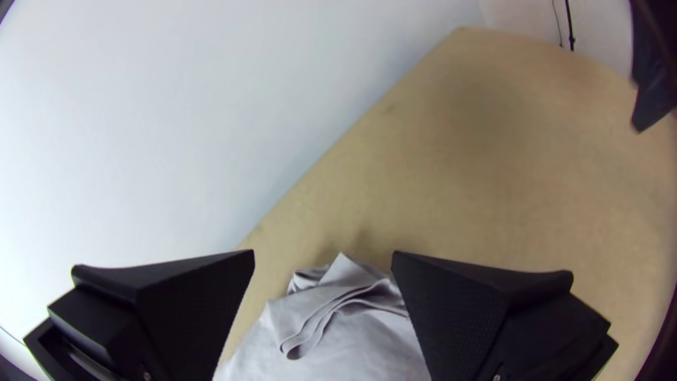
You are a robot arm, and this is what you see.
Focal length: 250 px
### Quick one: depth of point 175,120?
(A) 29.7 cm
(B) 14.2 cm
(A) 29.7 cm

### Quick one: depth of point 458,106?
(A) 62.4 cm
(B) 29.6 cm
(B) 29.6 cm

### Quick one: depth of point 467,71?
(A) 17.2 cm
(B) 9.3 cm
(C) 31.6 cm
(C) 31.6 cm

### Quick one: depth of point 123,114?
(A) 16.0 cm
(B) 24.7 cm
(B) 24.7 cm

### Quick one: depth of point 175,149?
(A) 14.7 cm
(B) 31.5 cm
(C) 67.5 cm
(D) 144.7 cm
(B) 31.5 cm

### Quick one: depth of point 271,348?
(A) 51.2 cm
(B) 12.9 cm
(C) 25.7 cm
(C) 25.7 cm

